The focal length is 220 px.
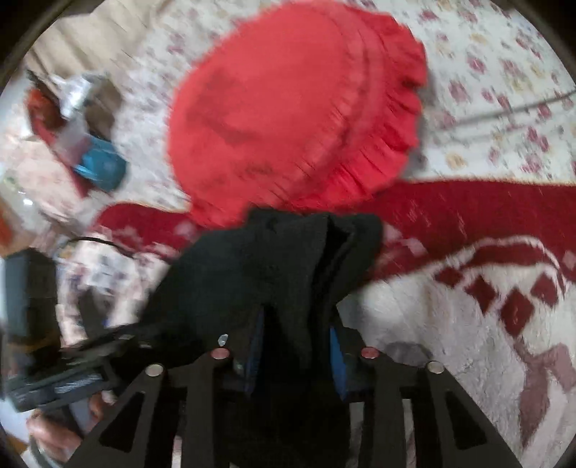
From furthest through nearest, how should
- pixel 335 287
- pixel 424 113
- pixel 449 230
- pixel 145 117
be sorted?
pixel 145 117
pixel 424 113
pixel 449 230
pixel 335 287

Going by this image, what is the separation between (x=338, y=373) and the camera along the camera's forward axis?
77 mm

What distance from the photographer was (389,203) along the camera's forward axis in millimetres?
181

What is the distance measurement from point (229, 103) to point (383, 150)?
0.17 meters

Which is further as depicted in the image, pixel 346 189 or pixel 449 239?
pixel 346 189

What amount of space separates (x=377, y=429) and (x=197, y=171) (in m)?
0.31

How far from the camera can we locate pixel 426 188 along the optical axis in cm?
17.5

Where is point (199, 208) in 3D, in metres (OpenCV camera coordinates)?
(-0.137, -0.071, 0.316)

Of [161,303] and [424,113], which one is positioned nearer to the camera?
[161,303]

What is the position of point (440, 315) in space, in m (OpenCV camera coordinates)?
(0.090, 0.036, 0.106)

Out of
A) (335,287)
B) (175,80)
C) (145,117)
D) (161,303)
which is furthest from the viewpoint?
(145,117)

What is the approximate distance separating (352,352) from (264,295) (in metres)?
0.06

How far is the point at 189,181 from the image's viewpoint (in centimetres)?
28.5

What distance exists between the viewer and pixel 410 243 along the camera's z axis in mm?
146

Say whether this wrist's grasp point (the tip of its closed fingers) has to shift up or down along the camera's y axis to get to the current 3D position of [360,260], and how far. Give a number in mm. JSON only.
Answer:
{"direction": "up", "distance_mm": 33}

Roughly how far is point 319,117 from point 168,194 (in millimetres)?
465

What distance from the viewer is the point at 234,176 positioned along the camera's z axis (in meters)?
0.24

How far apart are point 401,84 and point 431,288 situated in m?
0.20

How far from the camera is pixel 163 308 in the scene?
15.9cm

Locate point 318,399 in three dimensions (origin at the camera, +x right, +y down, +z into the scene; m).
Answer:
(0.015, 0.073, 0.094)

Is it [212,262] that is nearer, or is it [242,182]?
[212,262]

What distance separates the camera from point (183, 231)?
0.32 meters

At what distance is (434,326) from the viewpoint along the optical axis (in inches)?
4.11

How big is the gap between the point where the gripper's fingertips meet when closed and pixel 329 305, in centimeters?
2.8

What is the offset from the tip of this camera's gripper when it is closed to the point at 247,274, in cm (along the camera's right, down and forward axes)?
(-2.7, -2.4, 0.5)

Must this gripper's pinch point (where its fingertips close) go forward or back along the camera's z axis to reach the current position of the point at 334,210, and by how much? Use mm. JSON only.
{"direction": "forward", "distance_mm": 76}
